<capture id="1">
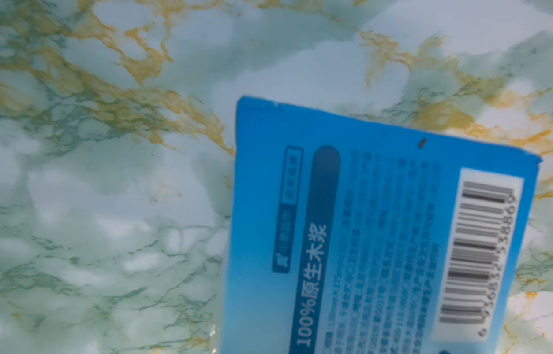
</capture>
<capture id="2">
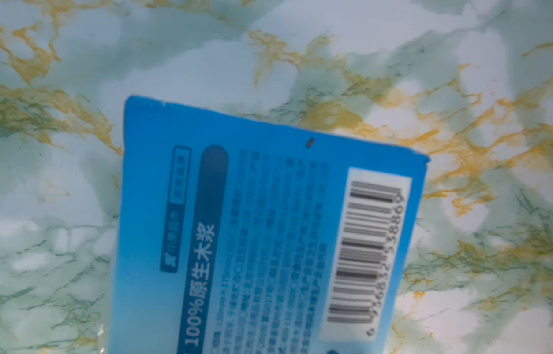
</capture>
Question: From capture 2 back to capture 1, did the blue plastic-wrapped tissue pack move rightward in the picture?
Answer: yes

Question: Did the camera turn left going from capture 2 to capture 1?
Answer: yes

